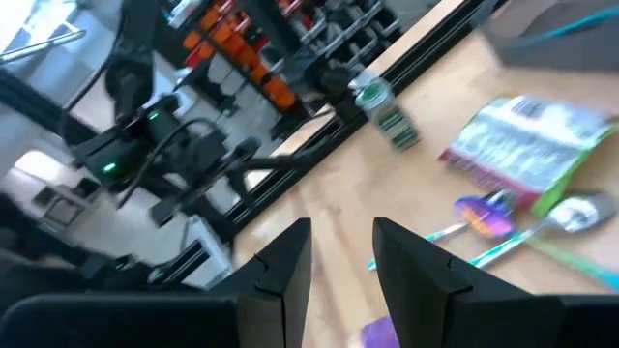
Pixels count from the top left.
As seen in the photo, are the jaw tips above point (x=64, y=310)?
yes
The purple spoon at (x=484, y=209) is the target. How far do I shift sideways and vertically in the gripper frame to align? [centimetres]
16.1 right, 8.4 down
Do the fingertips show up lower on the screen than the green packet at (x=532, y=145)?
yes
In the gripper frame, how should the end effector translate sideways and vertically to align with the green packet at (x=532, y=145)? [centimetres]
21.4 right, 2.6 down
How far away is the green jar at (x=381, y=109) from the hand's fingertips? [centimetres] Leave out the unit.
35.5
